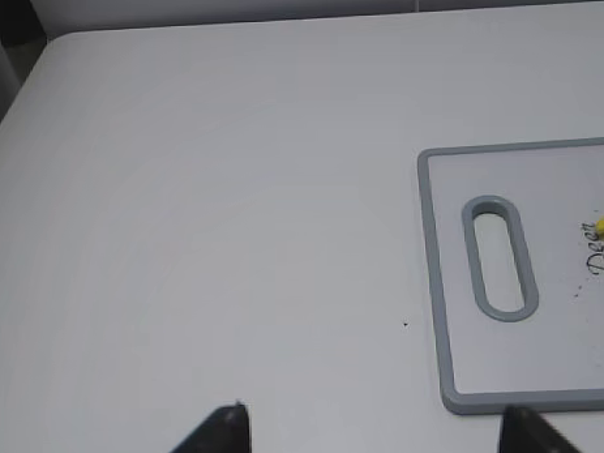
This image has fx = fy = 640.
Jaw opening for the handle @ (x=484, y=205)?
Options: 15.7 cm | 3.9 cm | 31.4 cm | 7.9 cm
-> 3.9 cm
Determine the distance from the cutting board @ (x=595, y=333) to the handle @ (x=484, y=205).
Options: 6.7 cm | 12.7 cm | 24.0 cm | 45.4 cm
-> 12.7 cm
whats closer to the camera the handle @ (x=484, y=205) or the cutting board @ (x=595, y=333)
Options: the handle | the cutting board
-> the cutting board
